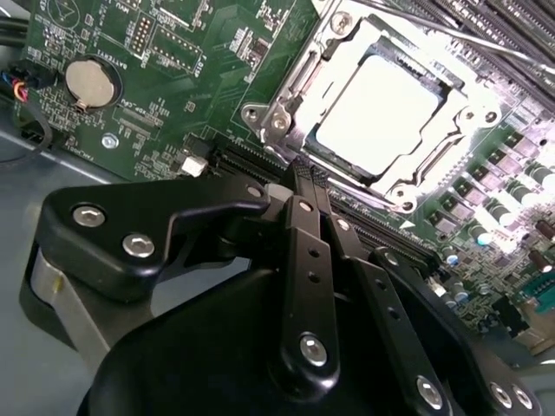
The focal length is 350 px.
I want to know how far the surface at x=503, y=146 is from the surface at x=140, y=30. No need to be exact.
0.17 m
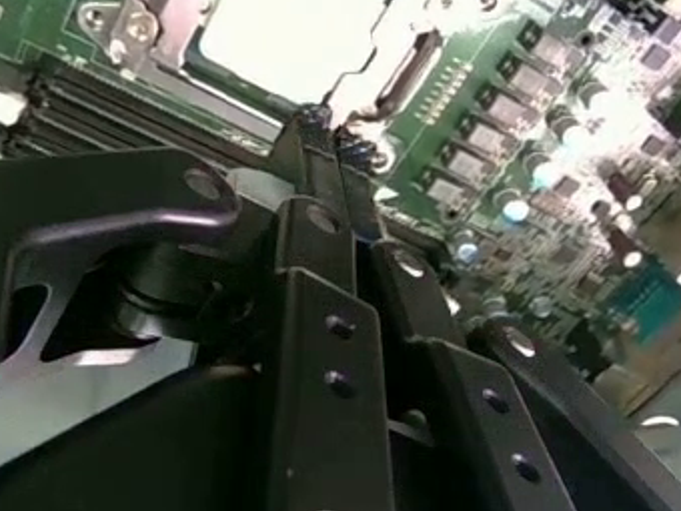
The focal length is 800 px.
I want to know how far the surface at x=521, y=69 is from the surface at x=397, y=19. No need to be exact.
0.04 m
